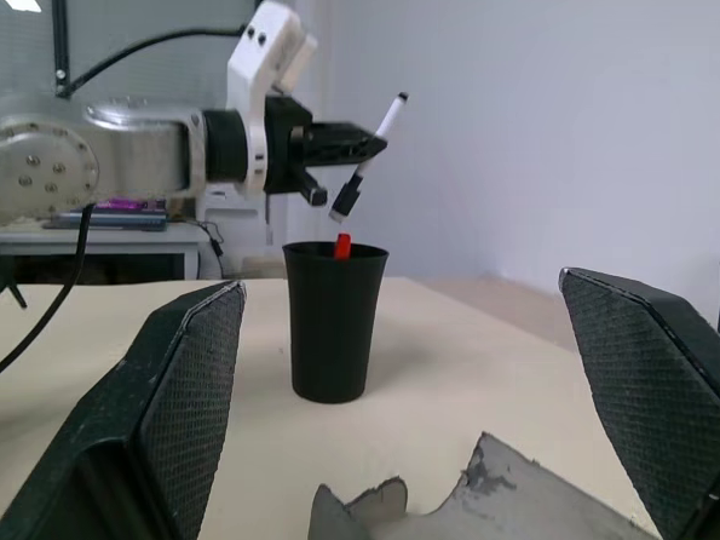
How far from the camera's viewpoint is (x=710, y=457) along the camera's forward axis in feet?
0.200

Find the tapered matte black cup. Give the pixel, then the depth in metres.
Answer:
(333, 321), 0.350 metres

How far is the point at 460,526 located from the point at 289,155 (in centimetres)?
23.9

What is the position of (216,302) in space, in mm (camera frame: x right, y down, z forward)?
(-26, 6, 85)

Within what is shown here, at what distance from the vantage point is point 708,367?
63 mm

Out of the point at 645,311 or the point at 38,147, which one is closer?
the point at 645,311

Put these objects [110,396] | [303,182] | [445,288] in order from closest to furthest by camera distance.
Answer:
[110,396], [303,182], [445,288]

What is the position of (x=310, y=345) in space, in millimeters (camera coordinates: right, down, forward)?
(-37, 56, 359)

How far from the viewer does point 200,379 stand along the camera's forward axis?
0.075 metres

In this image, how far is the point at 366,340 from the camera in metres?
0.372

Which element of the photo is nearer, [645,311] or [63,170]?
[645,311]

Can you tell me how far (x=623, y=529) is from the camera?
0.202 m

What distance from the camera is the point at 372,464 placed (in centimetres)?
29.4

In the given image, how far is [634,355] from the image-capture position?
7.6 centimetres

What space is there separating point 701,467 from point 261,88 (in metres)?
0.279

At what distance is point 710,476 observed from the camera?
6.1cm

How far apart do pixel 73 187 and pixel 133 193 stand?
3.3 centimetres

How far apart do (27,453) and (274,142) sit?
23.7 cm

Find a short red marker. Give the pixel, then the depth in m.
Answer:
[343, 245], 0.332 m
